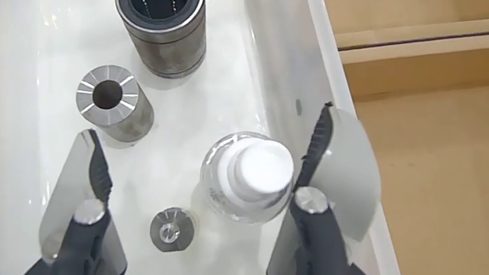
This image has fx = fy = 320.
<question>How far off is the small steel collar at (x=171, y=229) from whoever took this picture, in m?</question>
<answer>around 0.172 meters</answer>
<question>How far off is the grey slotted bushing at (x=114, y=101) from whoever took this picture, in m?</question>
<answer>around 0.199 meters</answer>
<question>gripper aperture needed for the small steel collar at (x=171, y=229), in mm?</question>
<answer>around 24 millimeters</answer>
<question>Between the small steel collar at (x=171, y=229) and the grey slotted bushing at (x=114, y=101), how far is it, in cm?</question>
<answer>around 8.6 centimeters</answer>
